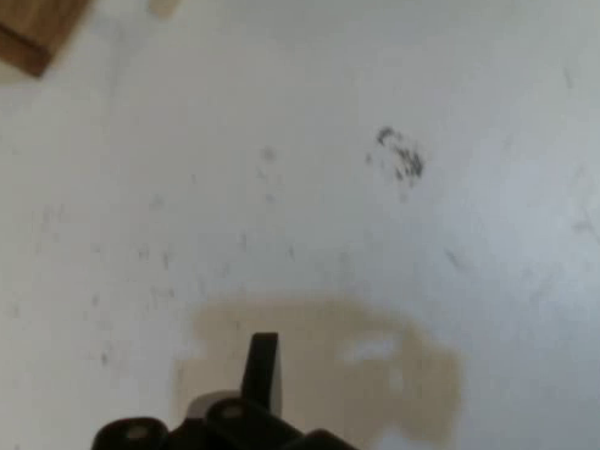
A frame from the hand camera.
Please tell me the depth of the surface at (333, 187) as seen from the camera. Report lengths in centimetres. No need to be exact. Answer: around 45 centimetres
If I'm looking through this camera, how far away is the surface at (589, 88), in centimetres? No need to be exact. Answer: around 43 centimetres
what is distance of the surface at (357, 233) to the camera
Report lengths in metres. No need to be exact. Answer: around 0.45 metres
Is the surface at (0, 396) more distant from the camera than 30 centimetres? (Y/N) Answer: Y
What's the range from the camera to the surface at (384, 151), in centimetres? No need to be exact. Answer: around 45 centimetres
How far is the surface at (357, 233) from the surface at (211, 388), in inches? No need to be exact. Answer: around 5 inches
